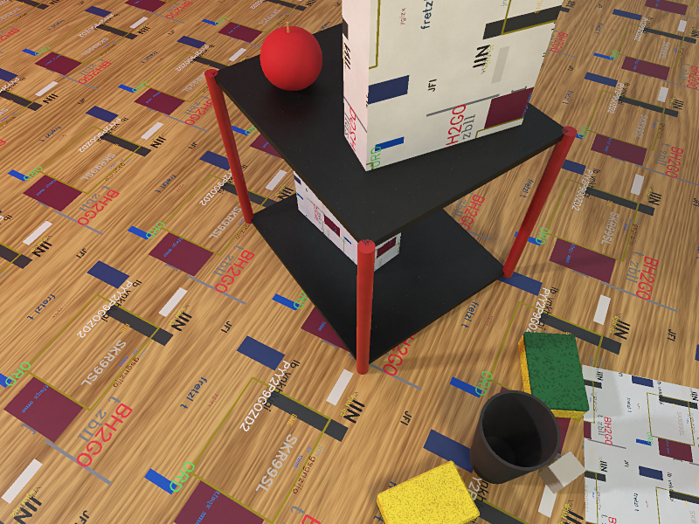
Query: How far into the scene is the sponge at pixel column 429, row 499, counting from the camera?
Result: 0.53 metres
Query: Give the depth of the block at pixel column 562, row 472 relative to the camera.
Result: 0.55 metres
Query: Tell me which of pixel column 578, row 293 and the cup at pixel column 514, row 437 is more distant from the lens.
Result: pixel column 578, row 293
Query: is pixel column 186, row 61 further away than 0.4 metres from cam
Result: yep
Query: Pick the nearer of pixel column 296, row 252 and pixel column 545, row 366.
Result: pixel column 545, row 366
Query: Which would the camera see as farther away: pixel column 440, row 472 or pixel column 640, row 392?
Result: pixel column 640, row 392
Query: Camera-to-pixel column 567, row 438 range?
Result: 0.60 metres
